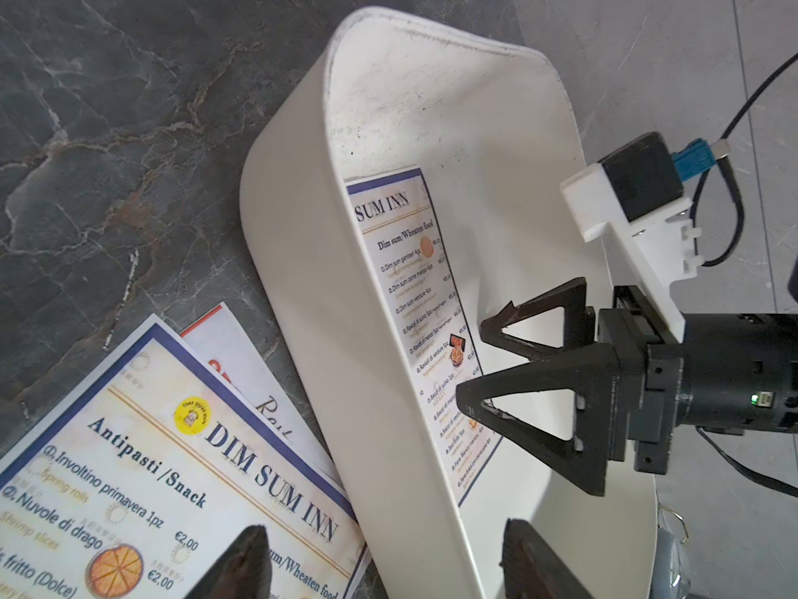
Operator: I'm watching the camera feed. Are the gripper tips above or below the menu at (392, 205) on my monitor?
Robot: below
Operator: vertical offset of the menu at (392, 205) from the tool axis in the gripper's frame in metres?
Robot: up by 0.045 m
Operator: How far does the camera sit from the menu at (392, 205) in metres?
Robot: 0.239 m
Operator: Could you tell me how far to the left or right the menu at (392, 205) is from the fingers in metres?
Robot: right by 0.004 m
